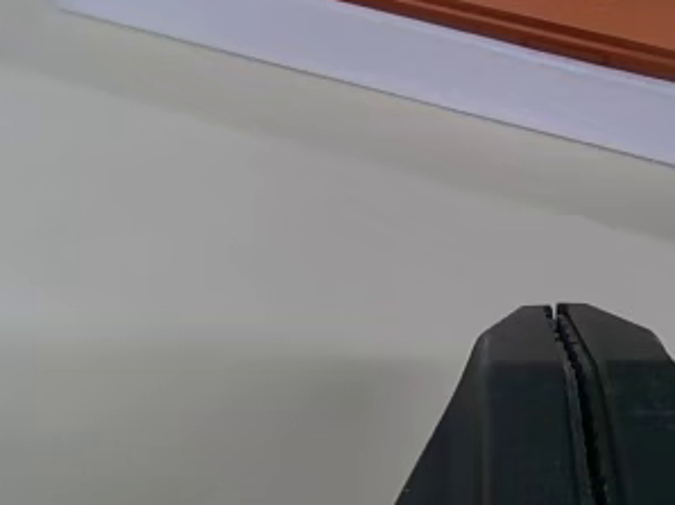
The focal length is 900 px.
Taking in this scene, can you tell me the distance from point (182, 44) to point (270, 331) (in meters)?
0.084

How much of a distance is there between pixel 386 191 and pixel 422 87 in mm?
25

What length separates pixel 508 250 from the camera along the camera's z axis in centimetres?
16.9

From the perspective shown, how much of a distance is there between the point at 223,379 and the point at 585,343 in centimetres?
8.4

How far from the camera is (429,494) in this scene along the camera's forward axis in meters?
0.067

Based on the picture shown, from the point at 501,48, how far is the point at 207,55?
0.071 meters

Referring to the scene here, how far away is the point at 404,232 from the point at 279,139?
0.119 feet

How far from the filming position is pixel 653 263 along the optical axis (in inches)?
6.52

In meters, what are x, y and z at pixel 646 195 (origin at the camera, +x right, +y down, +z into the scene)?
(0.063, -0.012, 0.176)

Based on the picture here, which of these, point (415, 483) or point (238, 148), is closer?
point (415, 483)

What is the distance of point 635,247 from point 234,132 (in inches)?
3.38

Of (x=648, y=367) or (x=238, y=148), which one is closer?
(x=648, y=367)

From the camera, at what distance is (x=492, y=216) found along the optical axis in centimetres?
17.4

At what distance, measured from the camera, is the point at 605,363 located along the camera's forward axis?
0.073m

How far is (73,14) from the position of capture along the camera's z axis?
218 millimetres

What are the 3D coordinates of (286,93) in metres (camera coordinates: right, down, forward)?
(-0.011, -0.035, 0.200)

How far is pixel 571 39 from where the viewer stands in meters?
0.170

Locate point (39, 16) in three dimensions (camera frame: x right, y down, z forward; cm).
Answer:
(-6.8, -5.5, 21.8)

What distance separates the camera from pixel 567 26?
170 mm

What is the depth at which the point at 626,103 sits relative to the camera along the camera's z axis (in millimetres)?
169
